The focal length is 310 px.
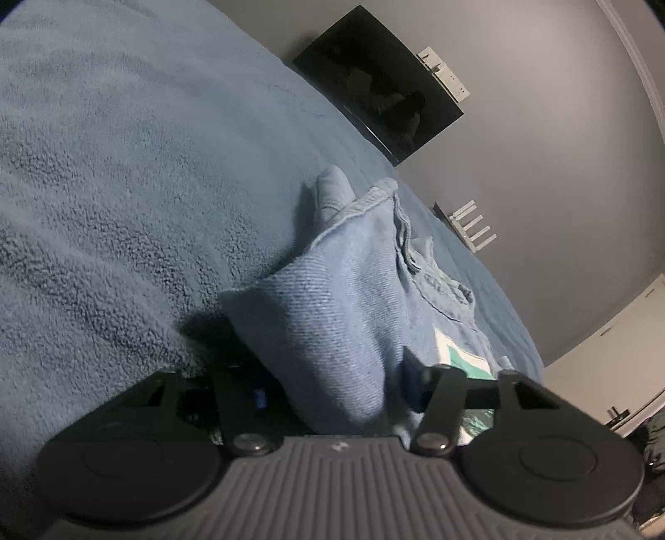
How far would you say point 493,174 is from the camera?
1720 mm

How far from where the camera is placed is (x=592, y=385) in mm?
1978

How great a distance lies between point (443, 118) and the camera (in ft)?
4.871

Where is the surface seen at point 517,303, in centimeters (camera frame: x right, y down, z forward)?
(137.6, 17.5, 211.3)

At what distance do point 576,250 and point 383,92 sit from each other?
1.818 metres

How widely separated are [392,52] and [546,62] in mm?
1074

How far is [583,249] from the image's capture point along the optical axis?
188.5 cm

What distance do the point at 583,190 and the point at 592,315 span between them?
4.100 feet

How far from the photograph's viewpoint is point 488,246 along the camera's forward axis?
1.925 metres

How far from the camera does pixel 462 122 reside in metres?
1.611

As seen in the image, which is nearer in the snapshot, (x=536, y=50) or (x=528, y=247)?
(x=536, y=50)

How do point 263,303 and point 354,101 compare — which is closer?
point 263,303

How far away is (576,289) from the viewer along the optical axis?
6.723 feet

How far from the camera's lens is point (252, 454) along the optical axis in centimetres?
5.9

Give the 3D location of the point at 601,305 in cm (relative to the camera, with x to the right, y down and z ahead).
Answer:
(242.7, 23.0, 212.1)

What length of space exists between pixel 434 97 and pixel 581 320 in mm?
2313

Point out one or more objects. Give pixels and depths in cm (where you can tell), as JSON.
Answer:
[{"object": "light blue denim garment", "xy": [344, 299]}, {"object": "blue fleece blanket", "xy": [124, 166]}, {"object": "dark flat screen", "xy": [382, 83], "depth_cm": 144.3}, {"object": "white door", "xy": [614, 353]}, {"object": "grey wall", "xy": [540, 145], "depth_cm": 159.4}]

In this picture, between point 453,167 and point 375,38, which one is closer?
point 375,38
